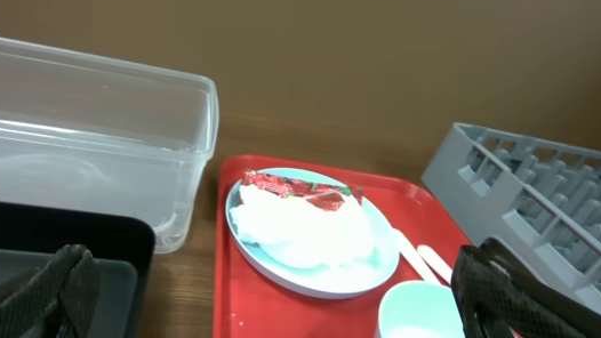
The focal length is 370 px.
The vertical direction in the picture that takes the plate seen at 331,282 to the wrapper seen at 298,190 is up.
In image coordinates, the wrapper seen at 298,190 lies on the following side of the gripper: right.
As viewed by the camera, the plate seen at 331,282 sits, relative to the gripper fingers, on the right.
